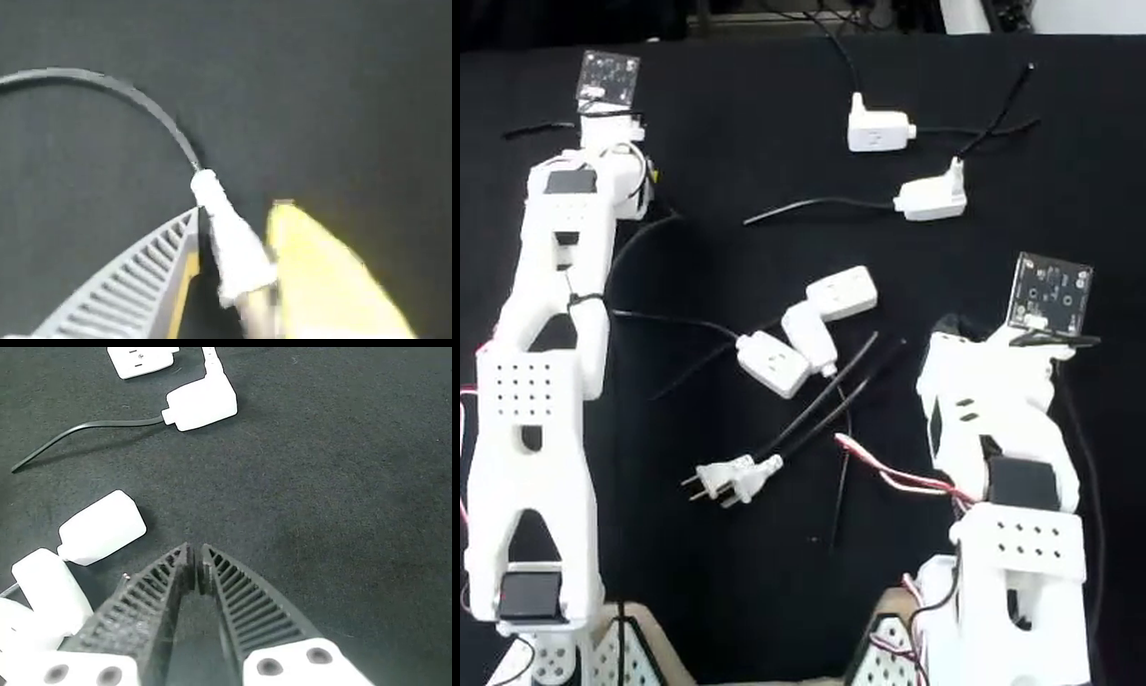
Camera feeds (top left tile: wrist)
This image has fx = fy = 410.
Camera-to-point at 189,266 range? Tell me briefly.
Maybe 11.1 cm.
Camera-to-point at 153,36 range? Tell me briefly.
Maybe 14.7 cm.
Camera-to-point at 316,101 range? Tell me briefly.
Maybe 13.8 cm.
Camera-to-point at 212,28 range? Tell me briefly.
Maybe 14.5 cm.
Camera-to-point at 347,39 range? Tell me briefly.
Maybe 14.0 cm.
